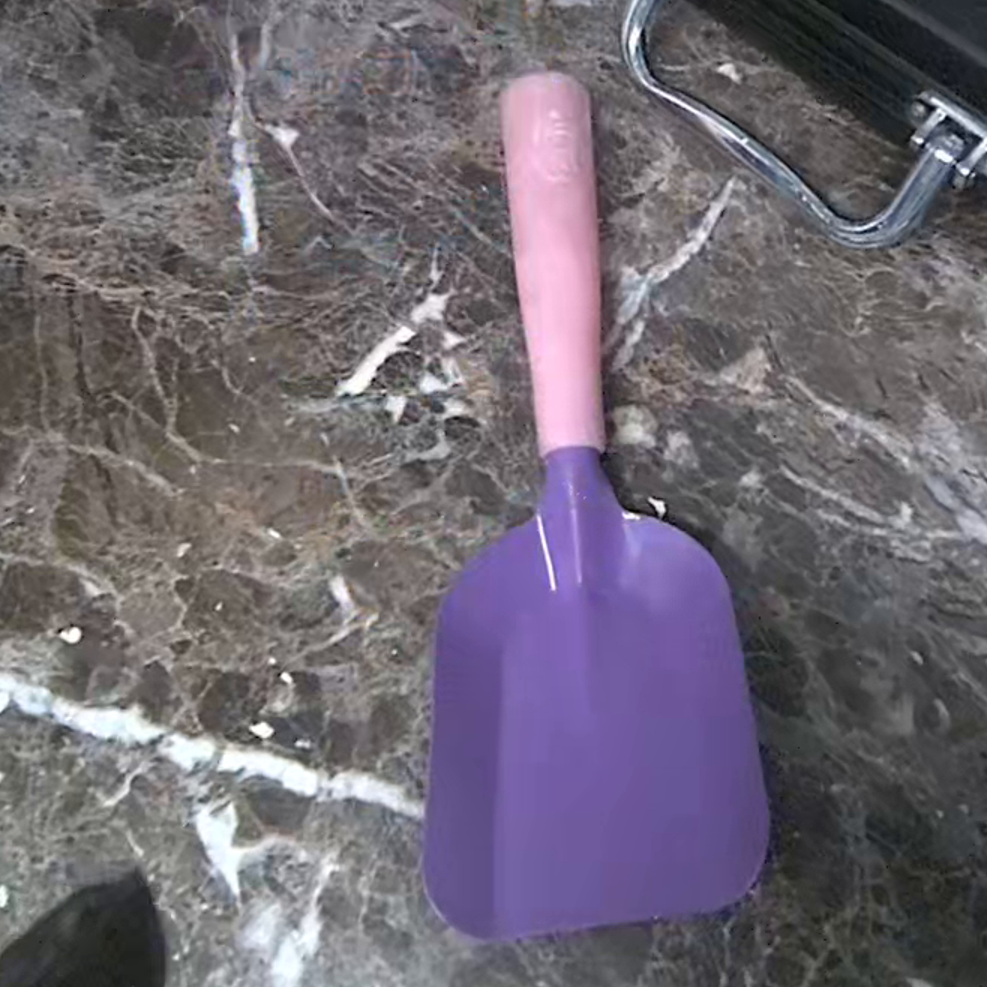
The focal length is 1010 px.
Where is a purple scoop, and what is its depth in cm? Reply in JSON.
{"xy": [593, 732], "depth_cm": 22.6}
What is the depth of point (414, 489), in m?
0.264
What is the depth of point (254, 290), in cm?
29.3
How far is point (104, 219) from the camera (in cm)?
30.4
